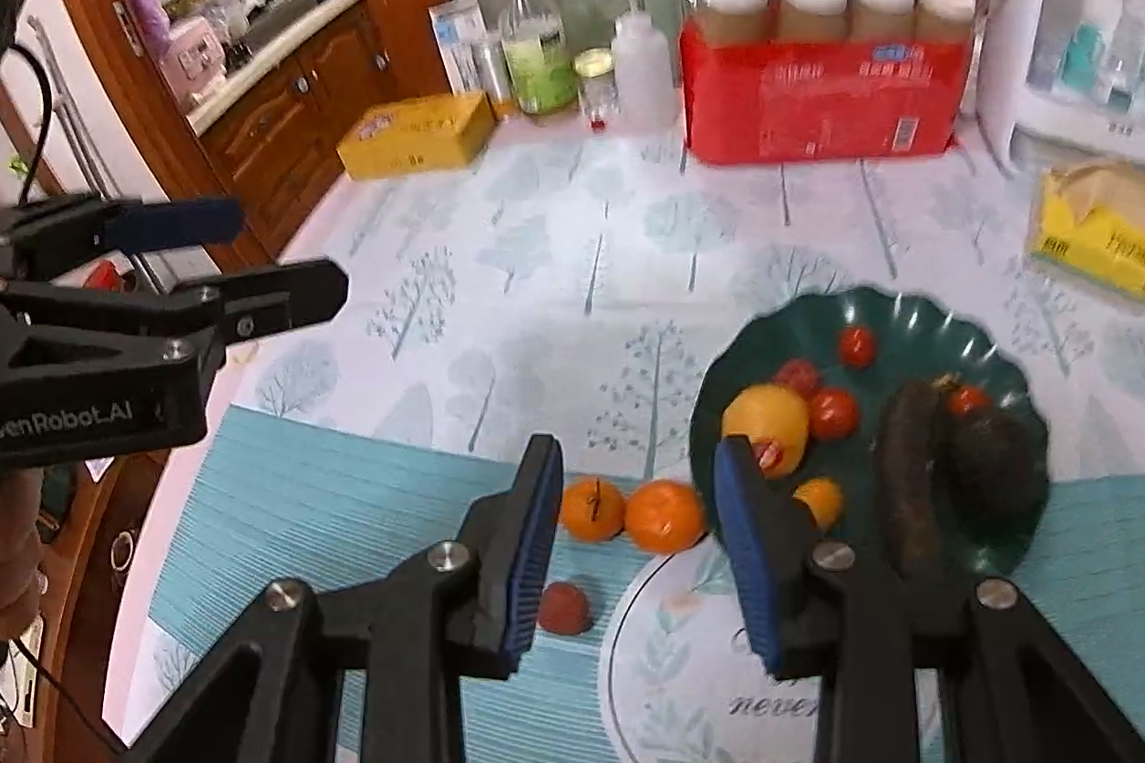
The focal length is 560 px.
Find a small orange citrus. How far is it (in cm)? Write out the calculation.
Pixel: (663, 514)
Edges: (625, 517), (704, 517)
Apparent size = 704 - 625 = 79 px
Actual size: about 4.4 cm
Depth = focal length * actual size / apparent size = 560 * 4.4 / 79 = 31.2 cm
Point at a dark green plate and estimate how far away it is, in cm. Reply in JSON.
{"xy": [926, 341], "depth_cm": 36.5}
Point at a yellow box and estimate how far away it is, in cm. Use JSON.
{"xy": [440, 131], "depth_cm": 58.5}
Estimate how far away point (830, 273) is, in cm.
43.9
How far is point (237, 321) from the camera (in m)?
0.110
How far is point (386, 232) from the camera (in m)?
0.552
